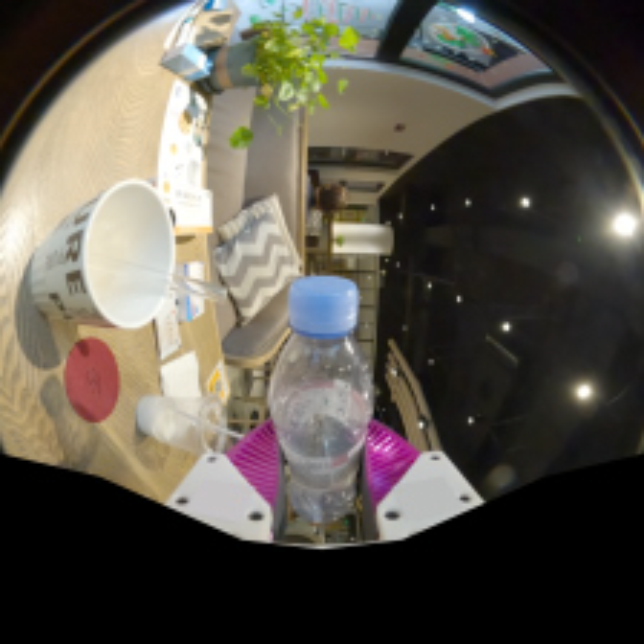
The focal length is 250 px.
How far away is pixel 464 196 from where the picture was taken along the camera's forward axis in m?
2.741

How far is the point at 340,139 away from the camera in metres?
2.570

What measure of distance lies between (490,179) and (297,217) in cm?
243.4

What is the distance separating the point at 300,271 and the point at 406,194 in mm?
4277

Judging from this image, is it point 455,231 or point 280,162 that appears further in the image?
point 455,231

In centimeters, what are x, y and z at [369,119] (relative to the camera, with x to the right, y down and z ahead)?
(47.8, -210.0, 194.3)

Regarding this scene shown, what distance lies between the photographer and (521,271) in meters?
1.993

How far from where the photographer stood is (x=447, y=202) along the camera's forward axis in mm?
3236

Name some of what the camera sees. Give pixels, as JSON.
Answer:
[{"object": "red lid", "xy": [96, 378]}, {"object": "small clear cup", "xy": [173, 424]}, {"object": "large white mug", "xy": [110, 254]}, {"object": "wooden desk", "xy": [110, 130]}, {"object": "water bottle", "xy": [323, 403]}]

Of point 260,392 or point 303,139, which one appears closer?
point 303,139

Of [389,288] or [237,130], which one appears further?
[389,288]

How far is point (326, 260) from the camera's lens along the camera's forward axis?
17.072 ft

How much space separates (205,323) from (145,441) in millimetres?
281

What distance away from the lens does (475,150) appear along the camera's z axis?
2027 millimetres

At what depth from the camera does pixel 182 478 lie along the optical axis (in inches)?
12.43

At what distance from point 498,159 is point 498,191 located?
0.394 m

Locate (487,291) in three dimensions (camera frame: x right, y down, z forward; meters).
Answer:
(2.055, -0.361, 2.653)

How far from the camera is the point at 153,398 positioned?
0.855 feet
